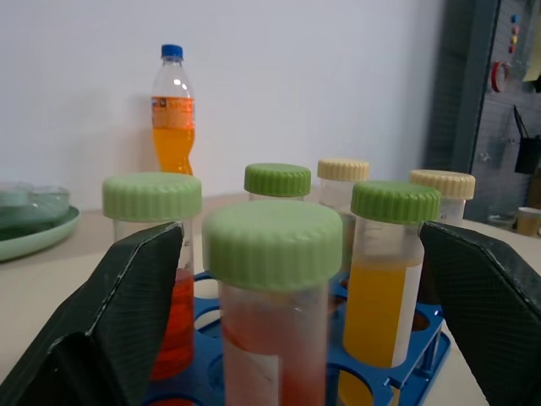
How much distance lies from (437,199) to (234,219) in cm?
7.9

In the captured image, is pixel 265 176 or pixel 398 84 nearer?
pixel 265 176

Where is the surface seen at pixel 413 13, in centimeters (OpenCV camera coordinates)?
(39.5, -53.4, 91.6)

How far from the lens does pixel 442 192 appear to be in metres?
0.17

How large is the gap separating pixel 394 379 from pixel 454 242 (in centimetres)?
8.3

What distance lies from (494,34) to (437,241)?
3.671 feet

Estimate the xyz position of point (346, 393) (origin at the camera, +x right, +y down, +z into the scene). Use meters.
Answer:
(0.031, 0.080, 0.139)

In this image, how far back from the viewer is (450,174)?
18.2 cm

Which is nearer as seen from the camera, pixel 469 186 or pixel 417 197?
pixel 417 197

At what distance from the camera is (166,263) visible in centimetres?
8.7

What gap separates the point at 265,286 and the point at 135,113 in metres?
0.52

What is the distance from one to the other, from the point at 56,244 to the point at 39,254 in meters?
0.03

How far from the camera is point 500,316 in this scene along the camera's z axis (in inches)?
2.58

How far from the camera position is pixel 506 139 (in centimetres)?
108.3

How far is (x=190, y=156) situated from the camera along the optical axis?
0.59m

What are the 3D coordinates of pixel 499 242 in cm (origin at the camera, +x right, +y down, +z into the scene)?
(5.1, 0.8, 7.3)

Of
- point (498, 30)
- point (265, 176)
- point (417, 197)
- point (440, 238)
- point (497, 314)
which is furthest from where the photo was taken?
point (498, 30)

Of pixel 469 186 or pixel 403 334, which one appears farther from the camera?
pixel 469 186

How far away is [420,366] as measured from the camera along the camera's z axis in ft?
0.62

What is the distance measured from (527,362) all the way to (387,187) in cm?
7.9

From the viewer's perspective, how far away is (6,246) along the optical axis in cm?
31.1

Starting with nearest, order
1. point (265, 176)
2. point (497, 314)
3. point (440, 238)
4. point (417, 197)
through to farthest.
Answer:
point (497, 314), point (440, 238), point (417, 197), point (265, 176)

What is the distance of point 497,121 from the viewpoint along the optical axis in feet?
3.35
